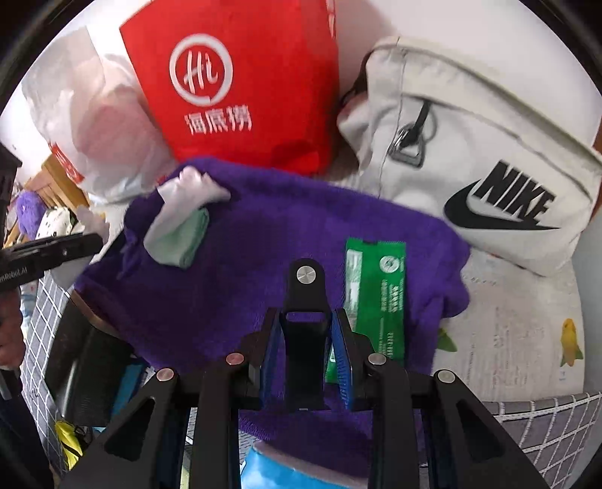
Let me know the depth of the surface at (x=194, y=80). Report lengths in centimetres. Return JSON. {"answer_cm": 16.9}
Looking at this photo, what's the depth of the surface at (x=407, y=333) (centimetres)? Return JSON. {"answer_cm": 15.4}
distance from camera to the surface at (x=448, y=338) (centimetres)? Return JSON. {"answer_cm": 15.8}
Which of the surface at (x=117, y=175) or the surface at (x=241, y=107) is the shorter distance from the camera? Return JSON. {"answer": "surface at (x=241, y=107)"}
